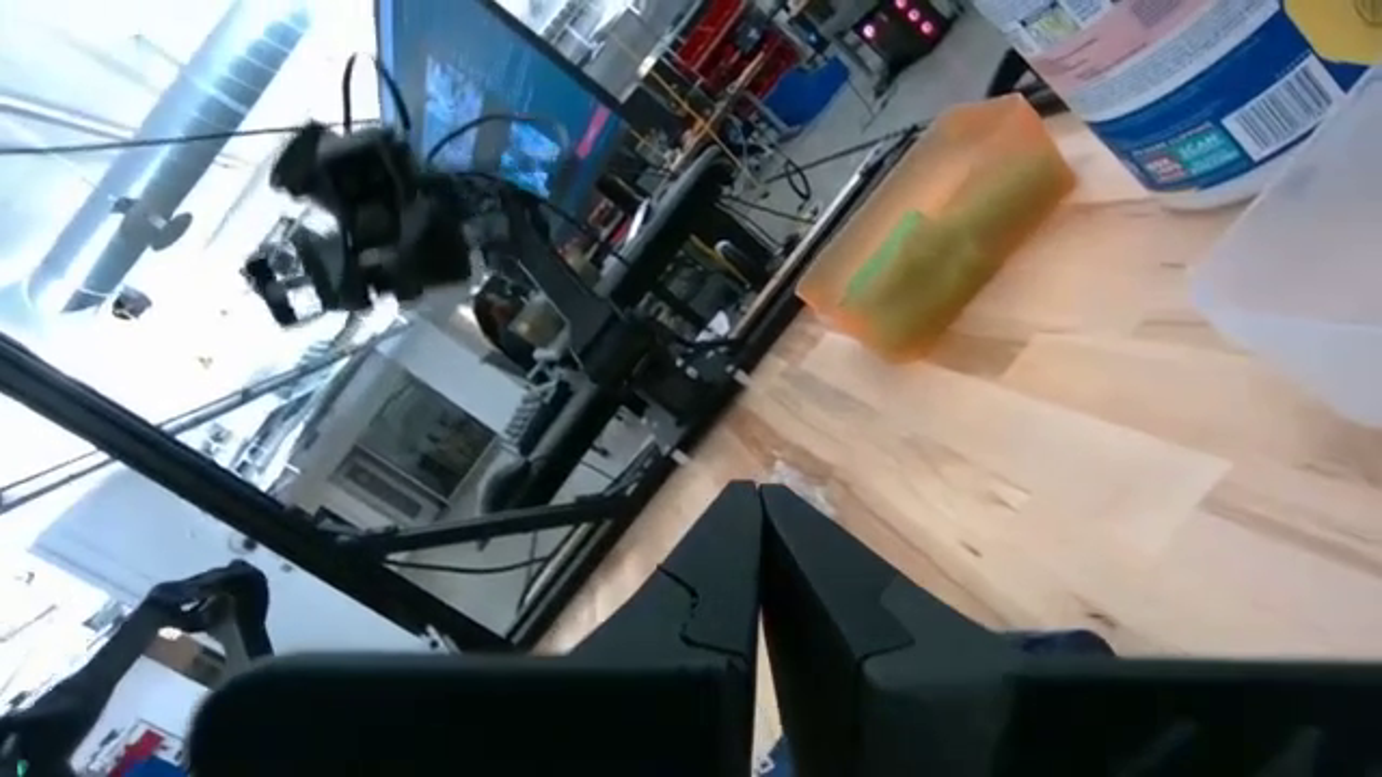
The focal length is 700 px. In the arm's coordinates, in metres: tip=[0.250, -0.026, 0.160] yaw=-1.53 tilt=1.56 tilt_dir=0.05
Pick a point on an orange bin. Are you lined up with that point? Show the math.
Orange bin: pixel (981, 180)
Where the gripper would land, going straight down: below the picture
Gap right in the picture ≈ 0.126 m
Gap up in the picture ≈ 0.371 m
Picture right, in the arm's axes = (cos(yaw), sin(yaw)) = (cos(-1.53), sin(-1.53)) = (0.041, -0.999)
Picture up, in the arm's axes = (-sin(yaw), cos(yaw)) = (0.999, 0.041)
Move = gap right × picture right + gap up × picture up = 0.126 × (0.041, -0.999) + 0.371 × (0.999, 0.041) = (0.376, -0.111) m
New position = tip + move = (0.250, -0.026) + (0.376, -0.111) = (0.626, -0.137) m
Length of the move = √(0.376² + (-0.111)²) = 0.392 m
Lined up (within 0.02 m)? 0.392 ≥ 0.02, so no
